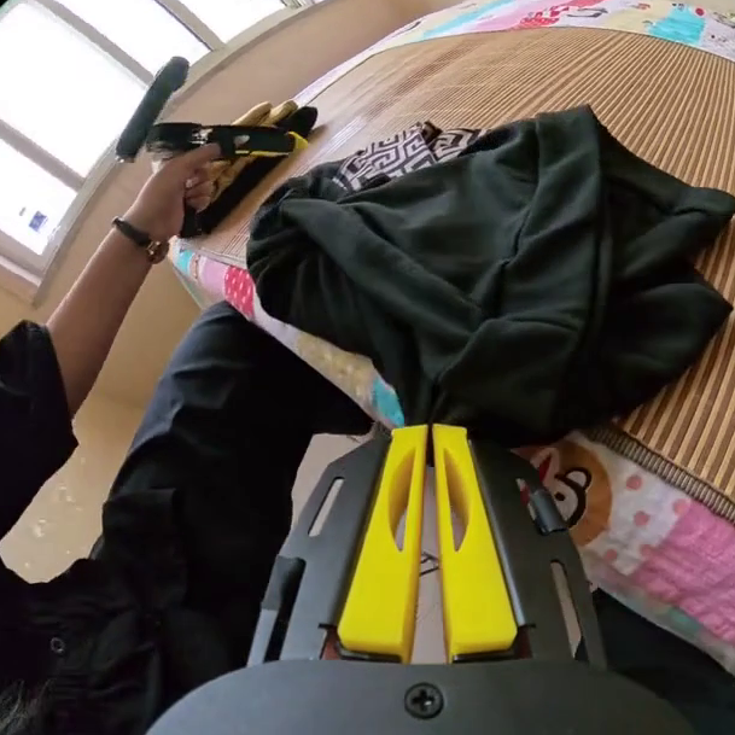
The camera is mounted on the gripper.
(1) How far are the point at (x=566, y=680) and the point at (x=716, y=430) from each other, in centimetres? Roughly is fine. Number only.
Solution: 21
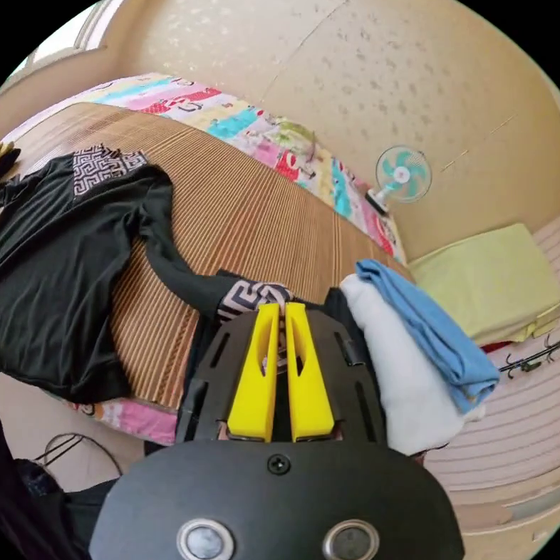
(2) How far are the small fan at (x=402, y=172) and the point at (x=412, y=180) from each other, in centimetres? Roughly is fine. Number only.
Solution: 9
